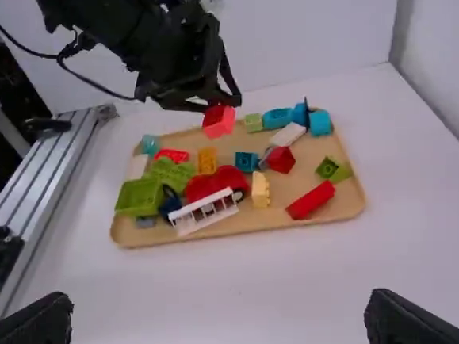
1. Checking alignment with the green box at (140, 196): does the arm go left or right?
left
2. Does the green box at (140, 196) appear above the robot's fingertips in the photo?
yes
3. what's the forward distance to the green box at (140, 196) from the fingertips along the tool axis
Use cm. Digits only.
38.3
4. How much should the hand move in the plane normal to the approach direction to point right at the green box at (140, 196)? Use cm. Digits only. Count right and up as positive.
[-12.8, -15.1]
